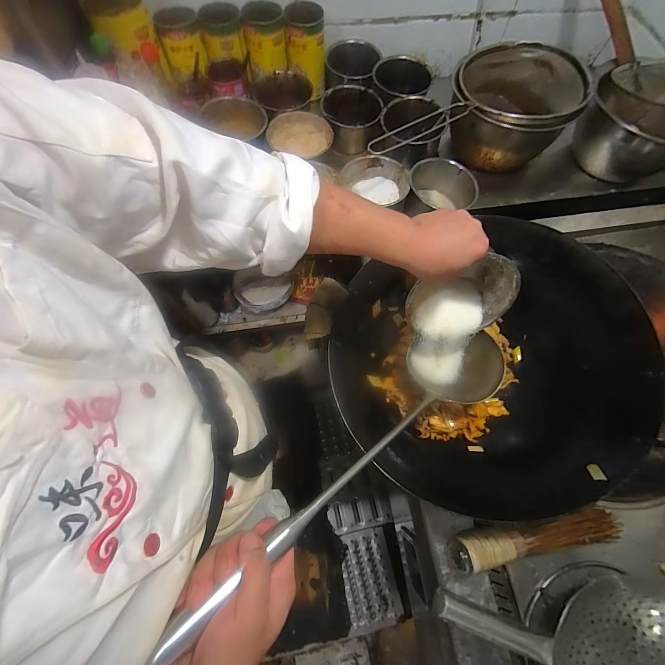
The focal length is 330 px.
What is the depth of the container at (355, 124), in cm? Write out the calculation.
Edge pixels: (351, 84), (351, 156)
Real size ≈ 18.8 cm
Apparent size = 156 - 84 = 72 px
Distance = focal length * real size / apparent size = 330 * 18.8 / 72 = 86.2 cm
